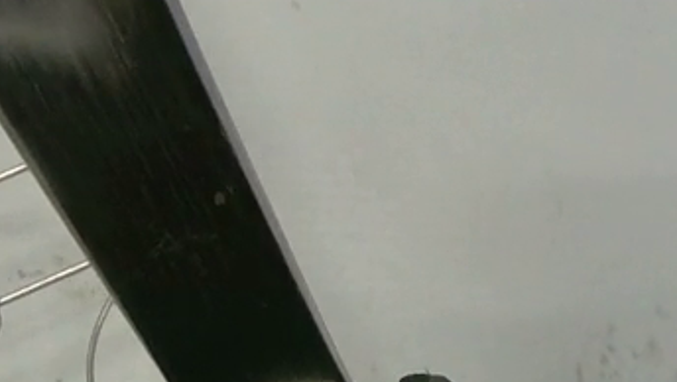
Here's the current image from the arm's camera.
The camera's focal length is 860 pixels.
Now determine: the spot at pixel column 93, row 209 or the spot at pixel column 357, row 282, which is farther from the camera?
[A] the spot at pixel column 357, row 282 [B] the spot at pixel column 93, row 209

[A] the spot at pixel column 357, row 282

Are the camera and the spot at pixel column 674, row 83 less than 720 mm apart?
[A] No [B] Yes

[B] Yes

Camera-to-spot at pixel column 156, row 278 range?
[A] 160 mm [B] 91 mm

[B] 91 mm

